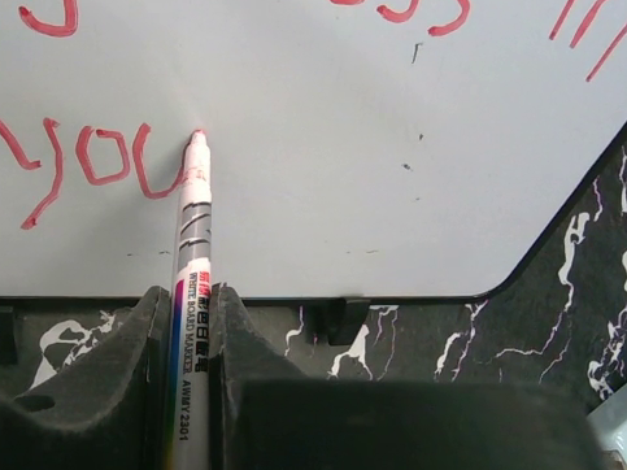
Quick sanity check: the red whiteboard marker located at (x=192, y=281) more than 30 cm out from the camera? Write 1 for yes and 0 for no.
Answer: 0
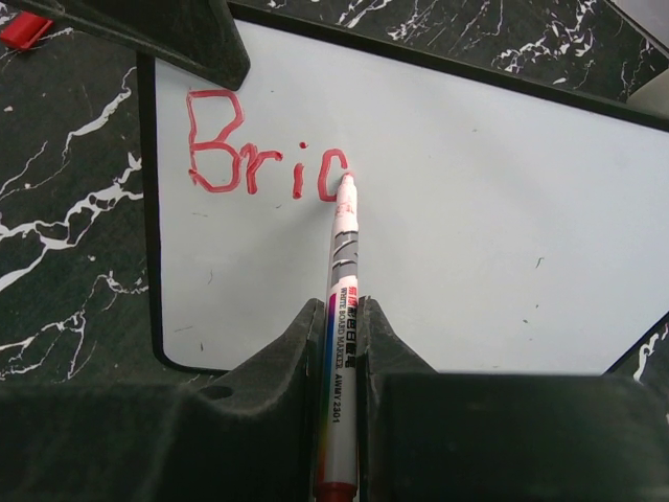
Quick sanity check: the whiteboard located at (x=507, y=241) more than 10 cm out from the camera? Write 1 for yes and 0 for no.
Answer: 1
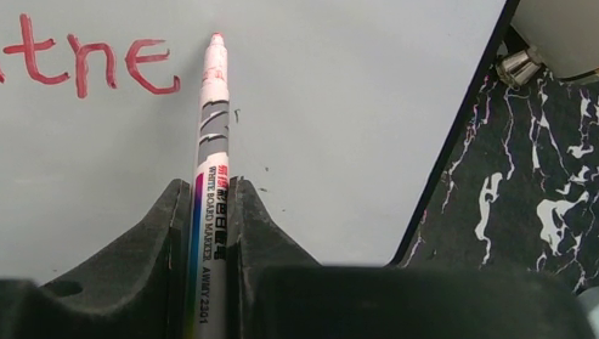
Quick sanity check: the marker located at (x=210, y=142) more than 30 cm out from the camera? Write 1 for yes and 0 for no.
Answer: 0
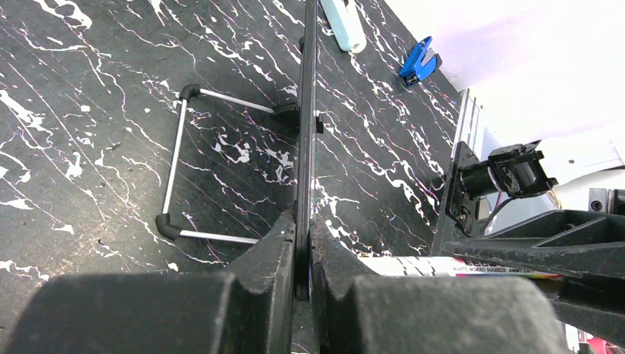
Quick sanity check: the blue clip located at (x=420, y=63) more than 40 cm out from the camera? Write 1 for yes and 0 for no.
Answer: 1
